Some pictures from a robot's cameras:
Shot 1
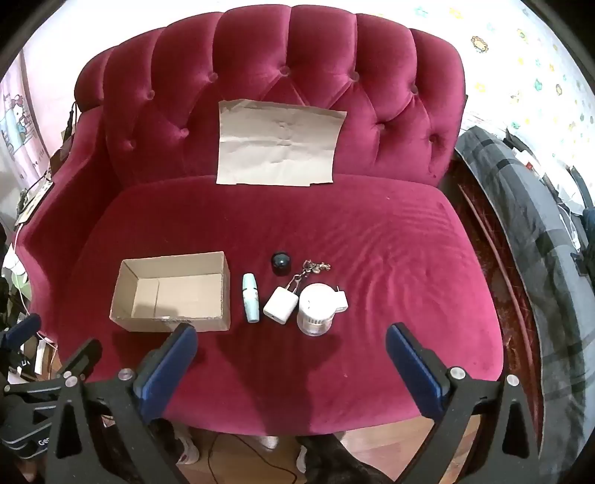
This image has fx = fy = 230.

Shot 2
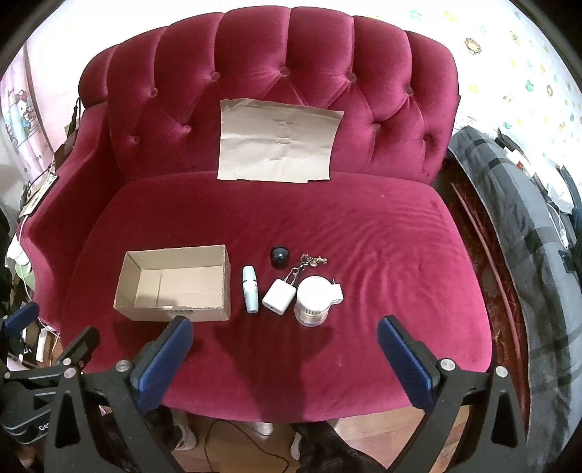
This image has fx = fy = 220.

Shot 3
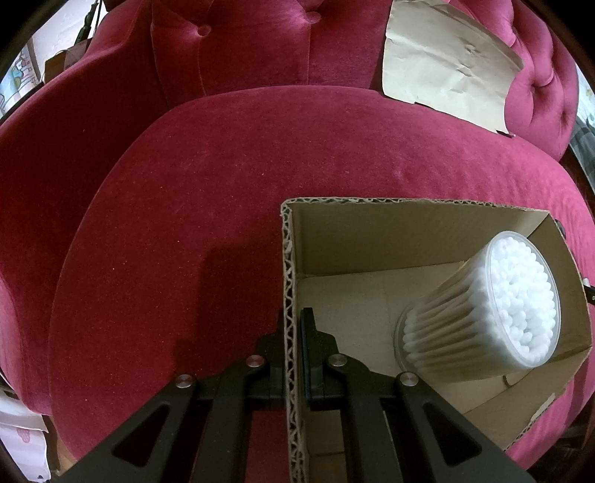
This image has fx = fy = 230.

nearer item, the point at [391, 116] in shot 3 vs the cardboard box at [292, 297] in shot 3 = cardboard box at [292, 297] in shot 3
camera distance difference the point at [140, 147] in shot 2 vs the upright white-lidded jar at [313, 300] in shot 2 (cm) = 21.3
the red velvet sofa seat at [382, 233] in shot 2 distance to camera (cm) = 49.0
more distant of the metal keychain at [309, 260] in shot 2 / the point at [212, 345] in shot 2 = metal keychain at [309, 260] in shot 2
